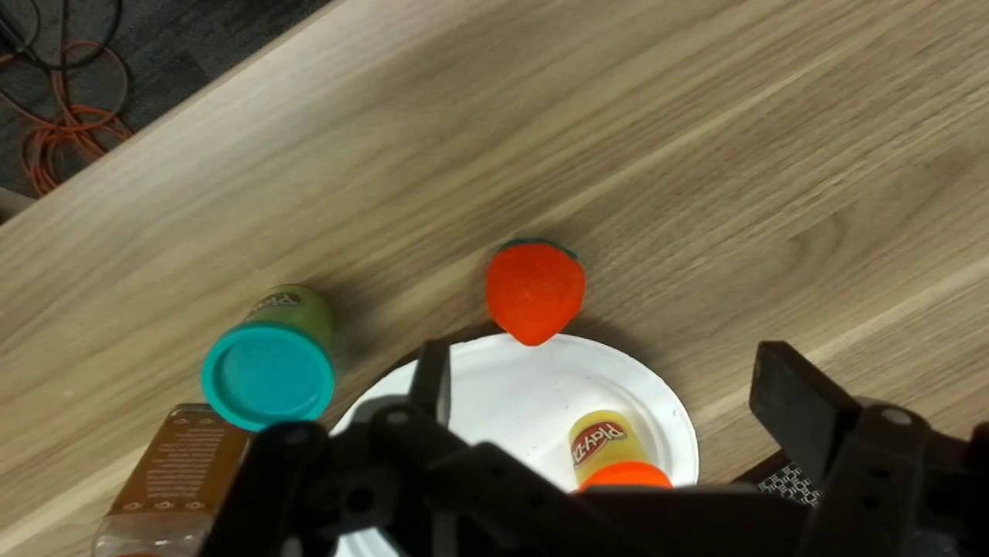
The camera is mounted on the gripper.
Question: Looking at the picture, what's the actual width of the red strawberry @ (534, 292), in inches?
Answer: 1.8 inches

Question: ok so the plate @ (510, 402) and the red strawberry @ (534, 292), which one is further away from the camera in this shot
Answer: The plate

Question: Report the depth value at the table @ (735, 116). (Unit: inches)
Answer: 10.4 inches

